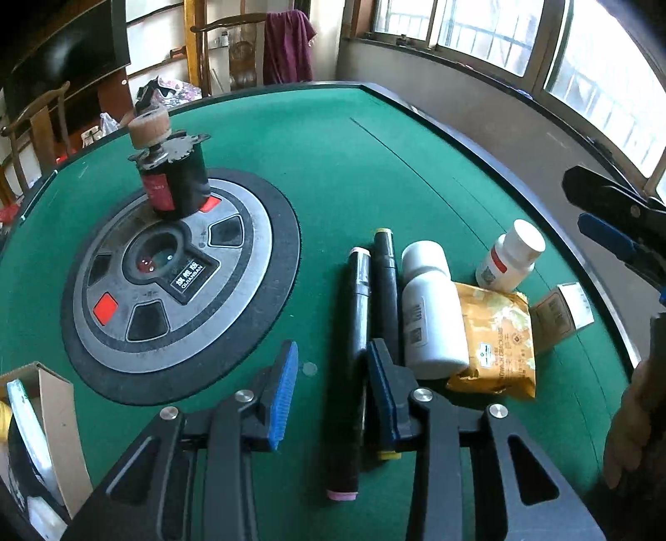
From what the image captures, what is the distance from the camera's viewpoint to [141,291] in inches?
5.74

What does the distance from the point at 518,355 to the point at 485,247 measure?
11.7 cm

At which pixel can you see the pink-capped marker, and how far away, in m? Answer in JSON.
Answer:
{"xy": [354, 374], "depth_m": 0.116}

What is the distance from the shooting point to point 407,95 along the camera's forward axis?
3.623ft

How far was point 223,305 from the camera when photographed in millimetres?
148

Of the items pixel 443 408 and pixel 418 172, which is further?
pixel 418 172

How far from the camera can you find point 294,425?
0.377 ft

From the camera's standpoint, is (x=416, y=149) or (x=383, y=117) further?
(x=383, y=117)

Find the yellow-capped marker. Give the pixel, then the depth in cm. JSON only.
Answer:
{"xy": [384, 291], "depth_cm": 14.6}

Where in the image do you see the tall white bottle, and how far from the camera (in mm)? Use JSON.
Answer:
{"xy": [428, 307], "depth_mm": 124}

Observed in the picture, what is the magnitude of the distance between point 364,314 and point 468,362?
2.38 inches

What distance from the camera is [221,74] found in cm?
127.4

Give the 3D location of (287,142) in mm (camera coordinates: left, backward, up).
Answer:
(54, -273, 166)

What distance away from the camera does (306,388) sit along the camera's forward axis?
127 millimetres

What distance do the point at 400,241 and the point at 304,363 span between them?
4.60 inches

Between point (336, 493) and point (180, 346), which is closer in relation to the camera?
point (336, 493)

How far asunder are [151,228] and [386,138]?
300 millimetres

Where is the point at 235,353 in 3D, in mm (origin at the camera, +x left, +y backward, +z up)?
(54, -133, -41)

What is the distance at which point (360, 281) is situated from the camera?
0.482 ft

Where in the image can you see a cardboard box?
(54,415)

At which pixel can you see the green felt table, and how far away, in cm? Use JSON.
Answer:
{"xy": [375, 157], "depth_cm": 26.6}

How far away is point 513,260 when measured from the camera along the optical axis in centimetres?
13.7
